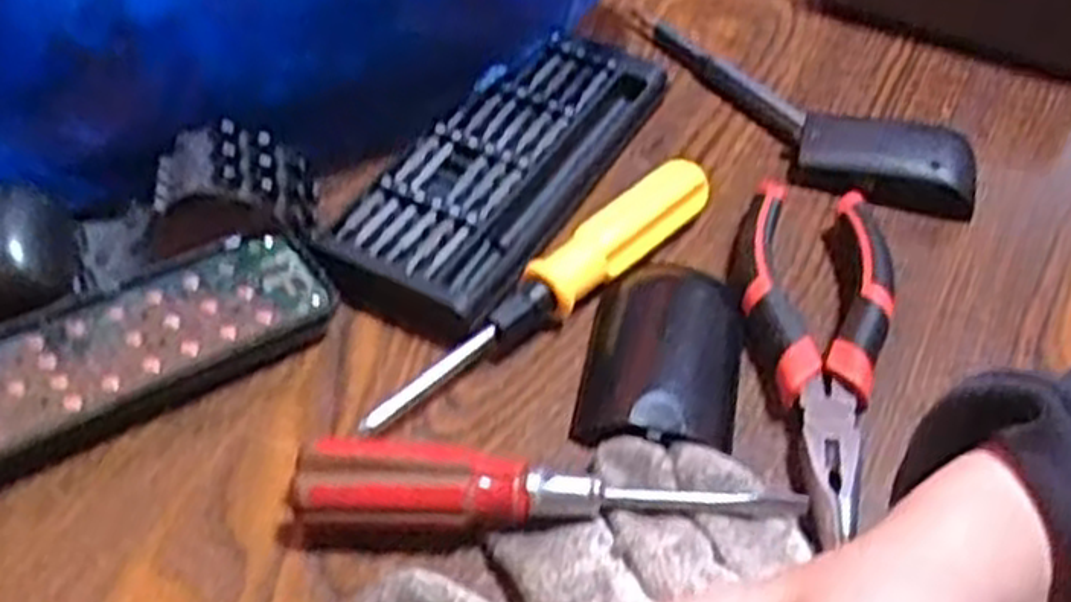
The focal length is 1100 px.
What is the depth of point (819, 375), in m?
0.34
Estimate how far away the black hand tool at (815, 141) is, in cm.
44.0
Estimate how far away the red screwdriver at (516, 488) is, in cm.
31.1
